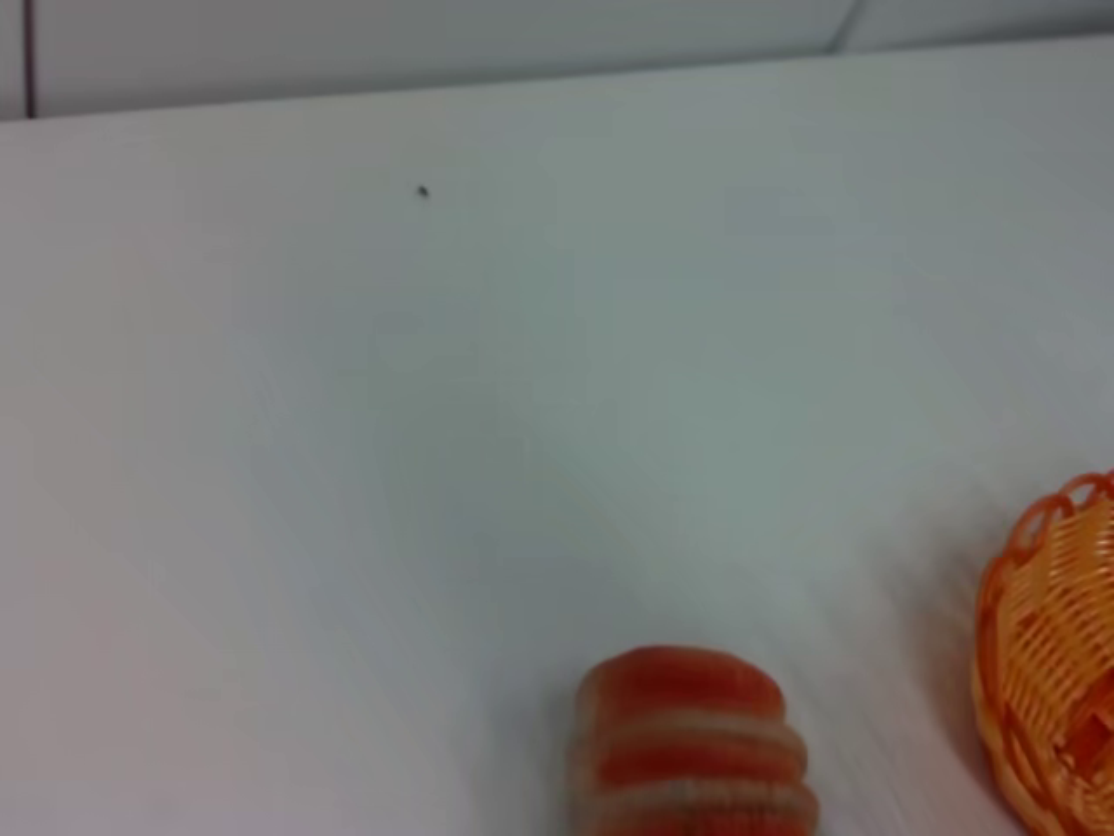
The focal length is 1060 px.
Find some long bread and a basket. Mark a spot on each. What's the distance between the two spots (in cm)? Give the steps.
Long bread: pixel (693, 746), depth ≈ 24.4 cm
Basket: pixel (1053, 645), depth ≈ 33.1 cm
Difference in the image plane ≈ 12.3 cm
Depth difference = 33.1 − 24.4 = 8.7 cm
Distance = √(difference in the image plane² + depth difference²) = √(12.3² + 8.7²) = 15.1 cm
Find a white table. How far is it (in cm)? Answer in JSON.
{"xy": [524, 438], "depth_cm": 33.8}
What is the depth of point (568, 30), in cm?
44.2
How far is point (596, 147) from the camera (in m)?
0.447
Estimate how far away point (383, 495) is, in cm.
30.7
